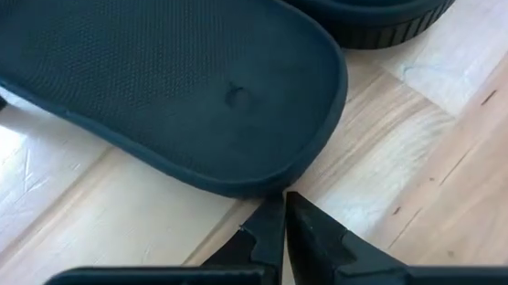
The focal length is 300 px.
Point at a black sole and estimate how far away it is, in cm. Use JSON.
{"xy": [153, 87], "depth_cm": 11.7}
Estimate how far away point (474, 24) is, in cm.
12.3
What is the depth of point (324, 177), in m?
0.11
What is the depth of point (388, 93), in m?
0.12
